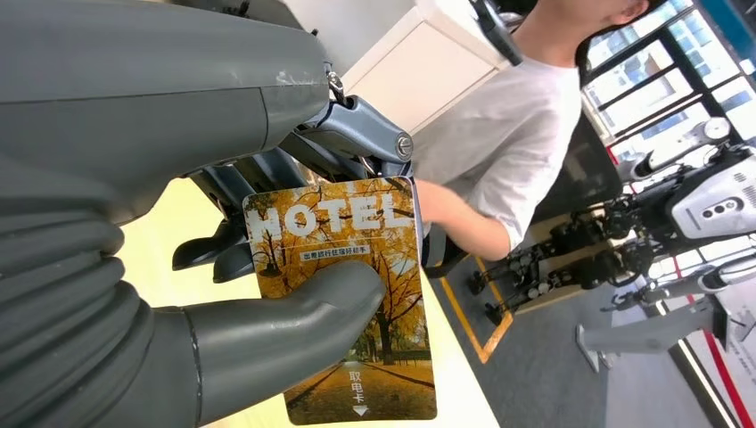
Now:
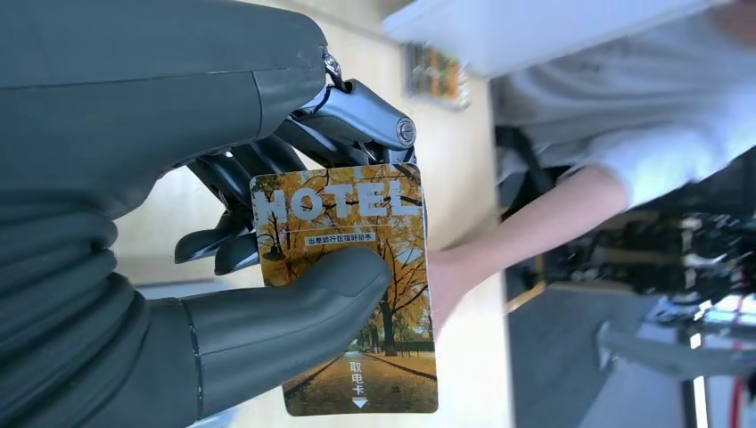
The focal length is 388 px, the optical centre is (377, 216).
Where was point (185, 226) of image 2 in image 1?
hidden
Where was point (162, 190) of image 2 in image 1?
hidden
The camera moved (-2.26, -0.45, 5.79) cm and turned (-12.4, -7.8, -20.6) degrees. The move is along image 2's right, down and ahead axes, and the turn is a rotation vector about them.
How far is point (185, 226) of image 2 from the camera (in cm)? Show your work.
In image 1: hidden, so can't triangulate
Depth by eye ≈ 23.7 cm
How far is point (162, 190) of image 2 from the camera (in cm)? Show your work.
In image 1: hidden, so can't triangulate
Depth by eye ≈ 22.9 cm
